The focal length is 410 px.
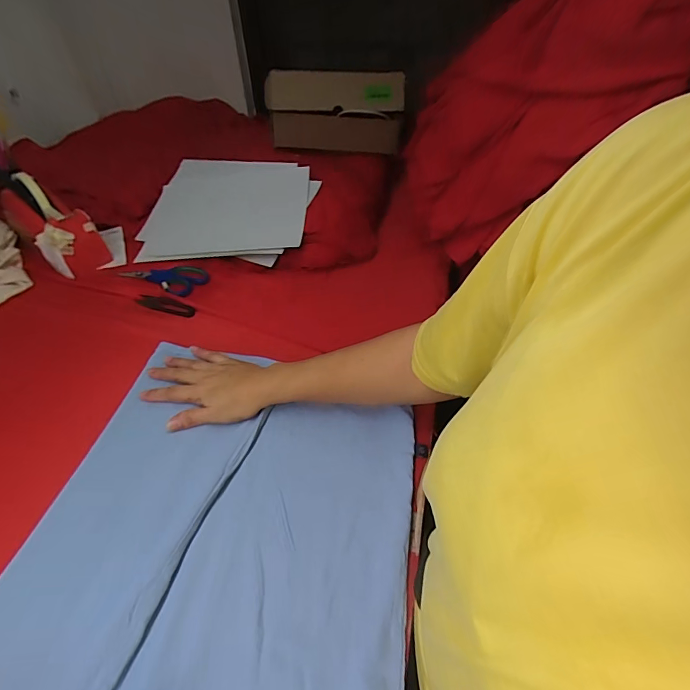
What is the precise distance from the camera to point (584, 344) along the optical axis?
18.3 cm

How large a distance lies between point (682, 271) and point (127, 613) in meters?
0.438

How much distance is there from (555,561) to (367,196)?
73.2cm

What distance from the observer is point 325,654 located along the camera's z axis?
33.6 cm

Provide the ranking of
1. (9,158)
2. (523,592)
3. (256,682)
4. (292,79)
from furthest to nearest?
(292,79)
(9,158)
(256,682)
(523,592)

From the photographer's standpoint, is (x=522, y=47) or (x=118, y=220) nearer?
(x=522, y=47)

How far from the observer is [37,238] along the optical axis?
0.653 m

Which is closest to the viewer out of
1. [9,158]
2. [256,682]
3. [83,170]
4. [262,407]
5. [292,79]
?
[256,682]

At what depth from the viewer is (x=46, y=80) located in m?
1.038

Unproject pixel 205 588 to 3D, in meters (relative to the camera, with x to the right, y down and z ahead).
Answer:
(-0.124, 0.217, 0.363)

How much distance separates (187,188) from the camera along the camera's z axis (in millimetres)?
764

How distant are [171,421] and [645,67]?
0.674 m

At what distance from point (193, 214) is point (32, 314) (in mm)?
344

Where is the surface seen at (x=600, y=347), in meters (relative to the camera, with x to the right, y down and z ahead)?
(0.110, 0.001, 0.176)

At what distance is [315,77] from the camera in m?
0.792

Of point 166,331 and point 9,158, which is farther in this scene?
point 9,158

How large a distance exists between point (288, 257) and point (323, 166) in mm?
252

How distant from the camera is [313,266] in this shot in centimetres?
70.3

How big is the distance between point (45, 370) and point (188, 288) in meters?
0.223

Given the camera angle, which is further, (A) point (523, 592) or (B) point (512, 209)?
(B) point (512, 209)

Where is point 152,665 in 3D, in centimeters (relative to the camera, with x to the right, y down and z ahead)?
(-15.2, 25.2, 32.1)

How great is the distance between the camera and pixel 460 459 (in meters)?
0.237

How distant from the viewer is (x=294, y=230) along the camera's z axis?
0.878 meters
